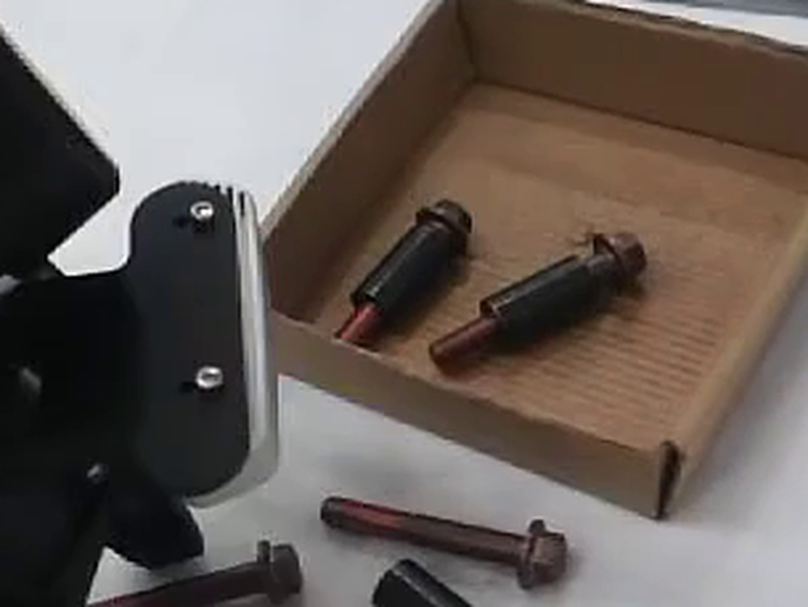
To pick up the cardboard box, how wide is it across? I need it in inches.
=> 6.1 inches.
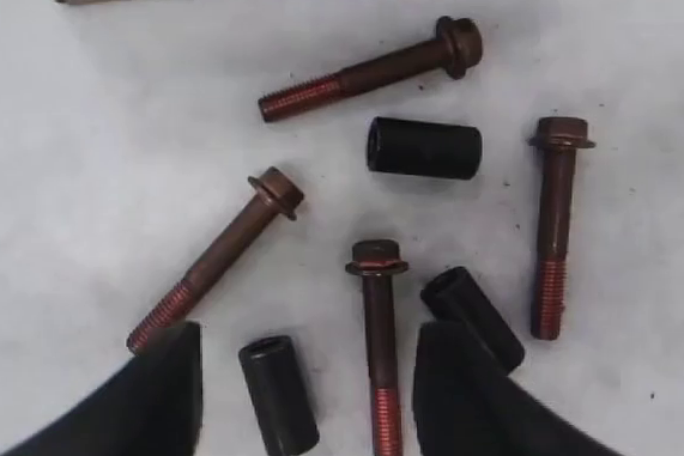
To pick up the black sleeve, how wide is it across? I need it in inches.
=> 0.7 inches.
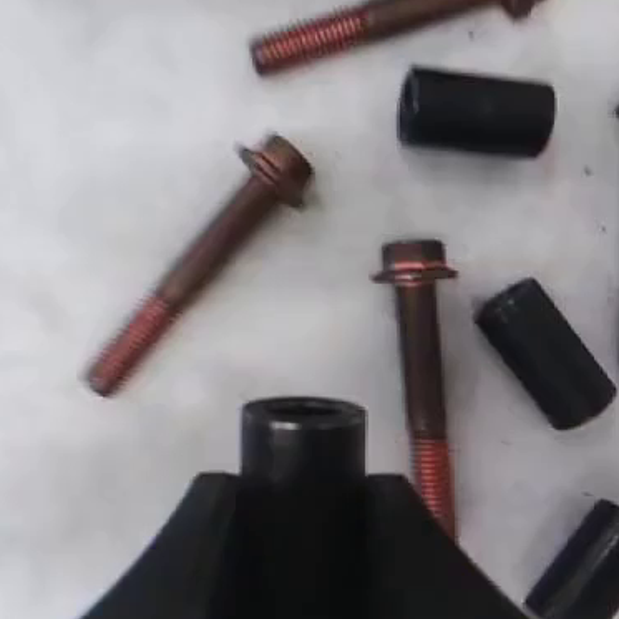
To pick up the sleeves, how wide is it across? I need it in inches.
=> 0.7 inches.
